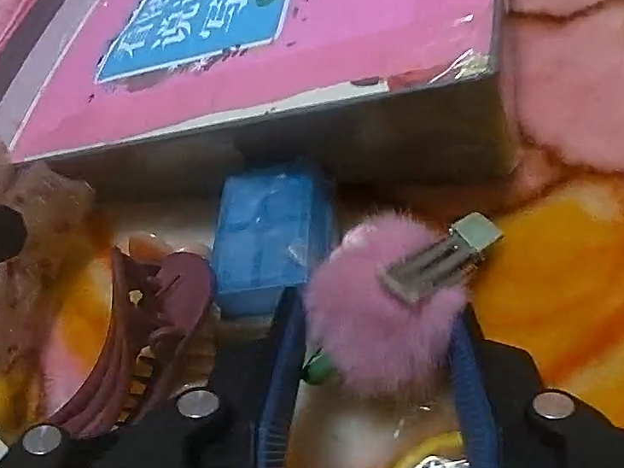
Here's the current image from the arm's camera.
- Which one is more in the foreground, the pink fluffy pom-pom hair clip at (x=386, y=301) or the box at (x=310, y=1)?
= pink fluffy pom-pom hair clip
